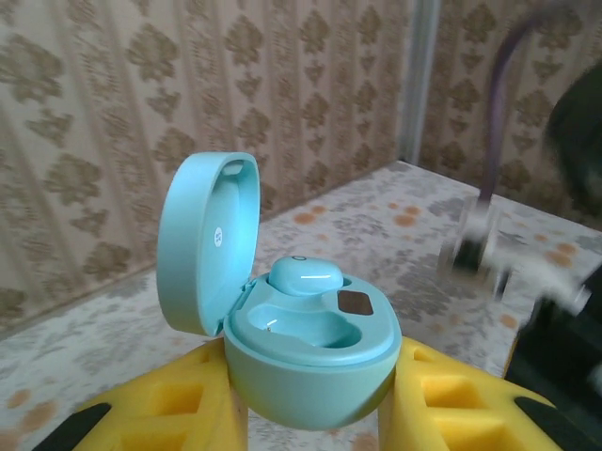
Question: What is the position of the earbud in inches, measured from the camera along the axes x forward, y left, z up?
Answer: (3.8, 0.1, -0.5)

